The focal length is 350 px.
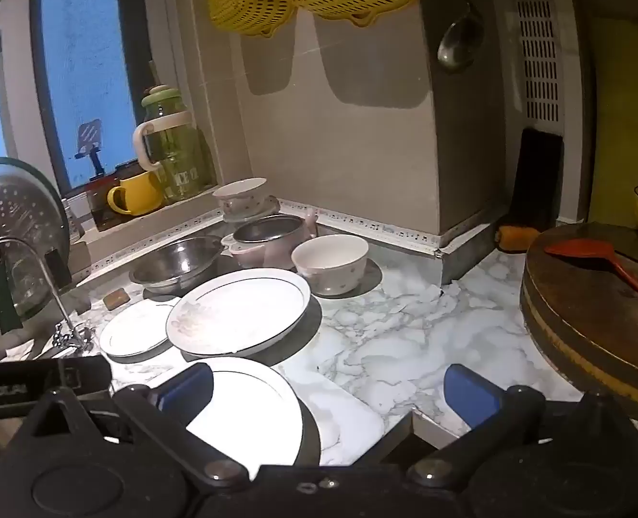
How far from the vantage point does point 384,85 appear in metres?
0.443

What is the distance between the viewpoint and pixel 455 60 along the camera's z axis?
1.223ft

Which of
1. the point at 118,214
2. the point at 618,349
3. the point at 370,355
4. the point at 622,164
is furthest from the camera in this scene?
the point at 118,214

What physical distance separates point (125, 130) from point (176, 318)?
0.493 m

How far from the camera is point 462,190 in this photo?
0.490 m

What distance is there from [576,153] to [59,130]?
3.277 ft

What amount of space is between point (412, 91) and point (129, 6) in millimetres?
698

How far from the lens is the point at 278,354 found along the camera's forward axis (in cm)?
42.3

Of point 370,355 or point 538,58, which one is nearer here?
point 370,355

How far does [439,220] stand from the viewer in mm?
471

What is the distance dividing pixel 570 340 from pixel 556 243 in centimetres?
19.9

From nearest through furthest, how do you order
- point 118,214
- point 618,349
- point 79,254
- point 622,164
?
point 618,349 < point 622,164 < point 79,254 < point 118,214

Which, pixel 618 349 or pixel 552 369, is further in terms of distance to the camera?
pixel 552 369

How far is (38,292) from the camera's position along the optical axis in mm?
535

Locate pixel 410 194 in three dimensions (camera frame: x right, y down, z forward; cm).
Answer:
(12.9, -9.3, 49.1)

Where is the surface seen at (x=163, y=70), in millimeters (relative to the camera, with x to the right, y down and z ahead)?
(-365, -447, 697)

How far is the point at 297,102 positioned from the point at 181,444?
0.621 metres

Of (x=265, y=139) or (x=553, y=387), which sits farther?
(x=265, y=139)

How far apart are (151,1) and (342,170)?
0.642 meters

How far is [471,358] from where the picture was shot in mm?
361

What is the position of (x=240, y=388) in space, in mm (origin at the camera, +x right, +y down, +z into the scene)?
(-82, 134, 349)

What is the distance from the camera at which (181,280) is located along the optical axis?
1.820ft

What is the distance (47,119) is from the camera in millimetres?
556
